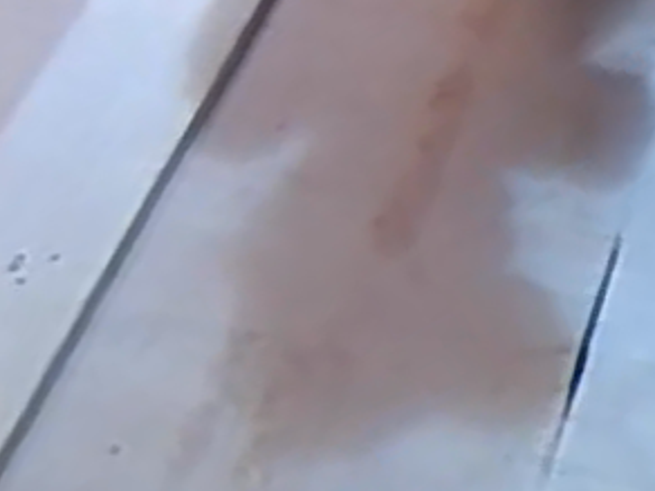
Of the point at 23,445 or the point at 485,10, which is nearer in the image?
the point at 23,445

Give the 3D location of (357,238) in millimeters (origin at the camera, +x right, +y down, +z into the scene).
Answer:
(24, -5, 1076)

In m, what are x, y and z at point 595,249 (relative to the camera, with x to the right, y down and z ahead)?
(0.213, 0.003, 1.059)

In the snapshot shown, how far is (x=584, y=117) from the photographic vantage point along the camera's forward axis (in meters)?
1.146

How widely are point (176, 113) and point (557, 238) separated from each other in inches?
13.13

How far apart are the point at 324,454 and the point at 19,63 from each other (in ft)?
1.508

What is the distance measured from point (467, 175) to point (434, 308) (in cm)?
13.7

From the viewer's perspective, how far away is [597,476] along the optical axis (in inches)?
36.89

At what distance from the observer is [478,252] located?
1.066 metres

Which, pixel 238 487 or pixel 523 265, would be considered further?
pixel 523 265

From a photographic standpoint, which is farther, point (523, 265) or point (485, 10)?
point (485, 10)

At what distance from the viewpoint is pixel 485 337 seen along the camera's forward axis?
3.328 feet

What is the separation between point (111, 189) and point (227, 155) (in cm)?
9.8

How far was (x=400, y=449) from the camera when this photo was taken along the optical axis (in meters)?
0.963

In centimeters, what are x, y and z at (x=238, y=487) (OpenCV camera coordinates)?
(-6.2, 17.1, 95.8)

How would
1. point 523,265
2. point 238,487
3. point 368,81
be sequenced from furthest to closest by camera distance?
point 368,81
point 523,265
point 238,487

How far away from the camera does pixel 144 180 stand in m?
1.102

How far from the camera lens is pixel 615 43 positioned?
1.192m

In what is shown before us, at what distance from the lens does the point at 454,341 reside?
1016 millimetres

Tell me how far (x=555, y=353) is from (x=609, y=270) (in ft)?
0.295

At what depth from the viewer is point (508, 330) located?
3.328 feet

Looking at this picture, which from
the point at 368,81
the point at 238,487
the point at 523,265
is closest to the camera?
the point at 238,487
